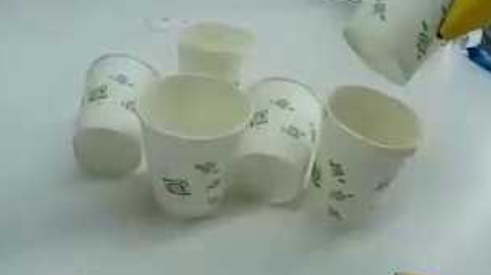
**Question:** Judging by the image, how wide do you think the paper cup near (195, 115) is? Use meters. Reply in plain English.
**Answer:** The width of the paper cup near (195, 115) is 0.06 meters.

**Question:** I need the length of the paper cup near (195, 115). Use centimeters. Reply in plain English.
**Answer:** The longest side of the paper cup near (195, 115) is approximately 9 centimeters.

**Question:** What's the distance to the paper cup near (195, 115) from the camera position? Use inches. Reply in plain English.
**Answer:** Relative to the camera, the paper cup near (195, 115) sits at a depth of 9 inches.

